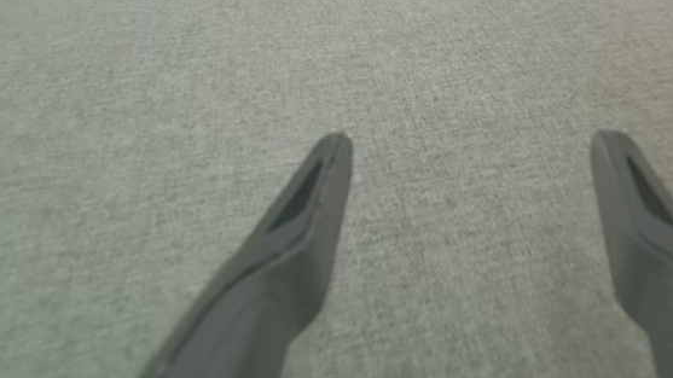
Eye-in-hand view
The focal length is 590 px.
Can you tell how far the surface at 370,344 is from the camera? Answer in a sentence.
The camera's distance to the surface at 370,344 comes out to 11.0 centimeters.

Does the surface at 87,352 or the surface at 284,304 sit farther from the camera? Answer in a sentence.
Comparing the surface at 87,352 with the surface at 284,304, the object at greater depth is the surface at 87,352.

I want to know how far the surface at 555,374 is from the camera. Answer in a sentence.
In camera coordinates, the surface at 555,374 has a depth of 10.0 centimeters.

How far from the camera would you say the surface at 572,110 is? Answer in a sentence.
From the viewpoint of this photo, the surface at 572,110 is 14.9 centimeters away.

